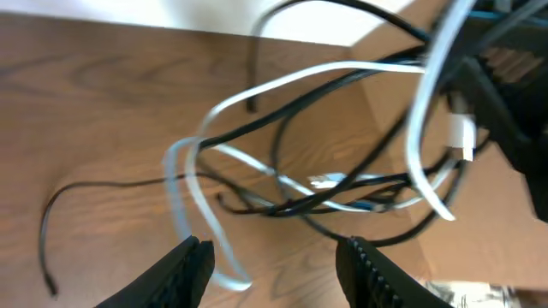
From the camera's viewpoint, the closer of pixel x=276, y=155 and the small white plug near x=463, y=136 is the small white plug near x=463, y=136.
